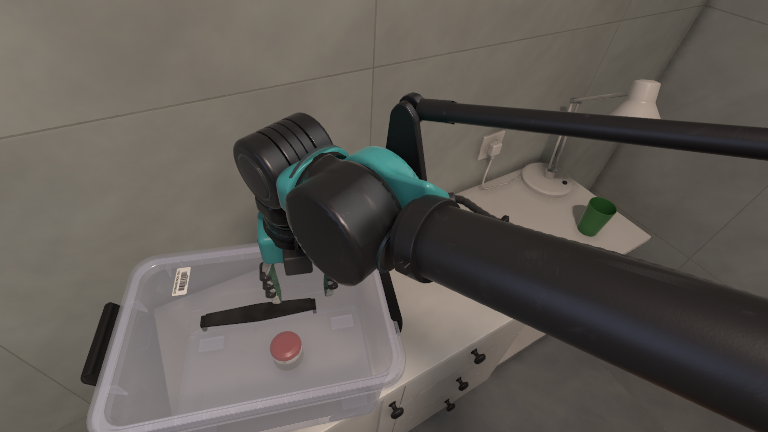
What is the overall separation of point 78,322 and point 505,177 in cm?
121.1

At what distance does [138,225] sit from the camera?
688 mm

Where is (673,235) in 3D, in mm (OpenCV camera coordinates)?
(1200, 81, 1523)

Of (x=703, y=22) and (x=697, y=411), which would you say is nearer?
(x=703, y=22)

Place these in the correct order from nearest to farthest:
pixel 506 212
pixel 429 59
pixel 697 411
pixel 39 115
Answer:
pixel 39 115, pixel 429 59, pixel 506 212, pixel 697 411

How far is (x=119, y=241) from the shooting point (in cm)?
69.0

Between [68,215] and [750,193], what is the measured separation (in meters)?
1.901

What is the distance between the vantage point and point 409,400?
938 millimetres

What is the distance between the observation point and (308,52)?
63.8 centimetres

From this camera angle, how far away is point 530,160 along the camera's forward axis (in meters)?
1.296

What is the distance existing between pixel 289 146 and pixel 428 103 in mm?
126

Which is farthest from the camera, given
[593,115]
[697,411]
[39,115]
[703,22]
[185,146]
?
[697,411]

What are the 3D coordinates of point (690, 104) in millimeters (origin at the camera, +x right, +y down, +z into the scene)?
(1108, -403, 1328)

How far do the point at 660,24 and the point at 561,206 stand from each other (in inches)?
25.37

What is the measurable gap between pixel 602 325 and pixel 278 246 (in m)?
0.327

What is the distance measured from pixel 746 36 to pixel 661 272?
1.515 m

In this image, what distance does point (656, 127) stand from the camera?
194 mm

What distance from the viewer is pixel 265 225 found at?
418mm

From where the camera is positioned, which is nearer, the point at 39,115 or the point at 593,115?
the point at 593,115

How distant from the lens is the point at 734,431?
1355mm

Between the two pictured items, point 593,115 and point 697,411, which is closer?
point 593,115

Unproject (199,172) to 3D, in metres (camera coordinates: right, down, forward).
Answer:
(-0.342, -0.081, 0.681)

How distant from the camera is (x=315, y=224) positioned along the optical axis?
0.278 m
